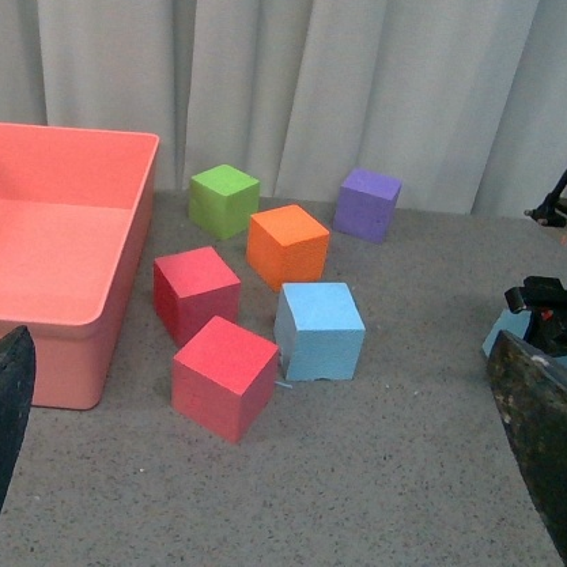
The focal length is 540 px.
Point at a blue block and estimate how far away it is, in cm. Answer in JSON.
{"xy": [318, 322], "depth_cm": 43.7}
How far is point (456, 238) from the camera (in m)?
0.672
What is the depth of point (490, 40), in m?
0.592
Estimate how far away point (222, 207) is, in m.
0.619
